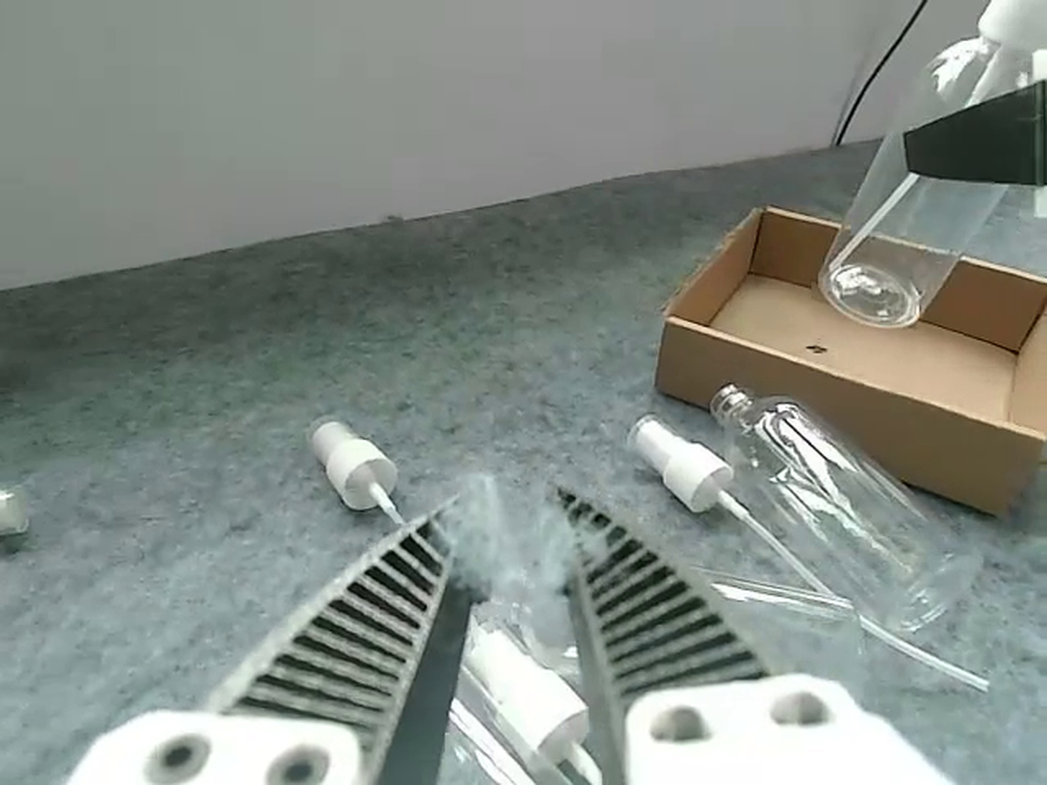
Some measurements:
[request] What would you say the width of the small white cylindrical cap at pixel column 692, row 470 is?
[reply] Approximately 0.8 inches
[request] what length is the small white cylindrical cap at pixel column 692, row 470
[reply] Approximately 1.8 inches
